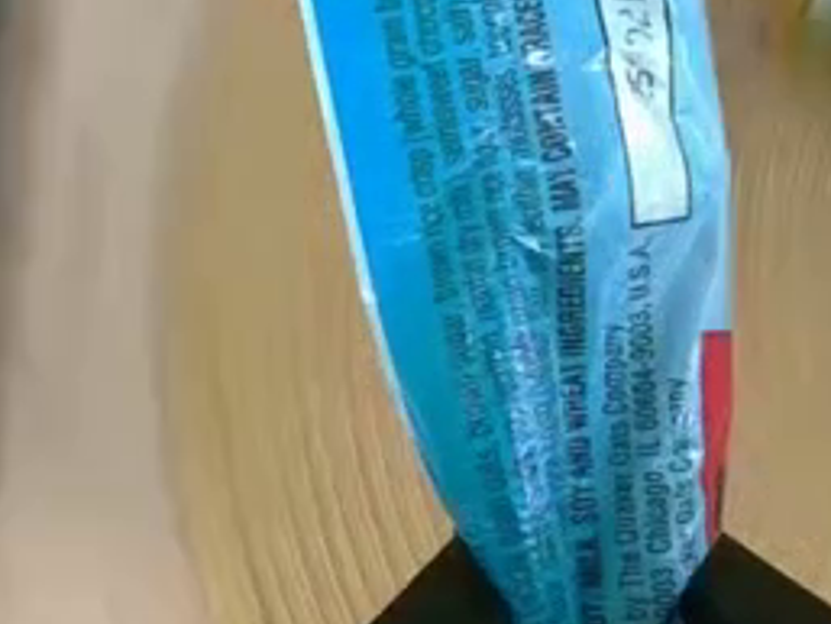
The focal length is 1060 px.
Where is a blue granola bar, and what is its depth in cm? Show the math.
Location: (528, 299)
Endpoints: (376, 329), (729, 263)
Size in the image = √((729 - 376)² + (329 - 263)²) = 359 px
Actual size ≈ 2.9 cm
Depth = focal length · actual size / size in the image = 1060 · 2.9 / 359 = 8.6 cm
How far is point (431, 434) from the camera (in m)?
0.084
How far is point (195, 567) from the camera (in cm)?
20.0
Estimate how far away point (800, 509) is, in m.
0.184
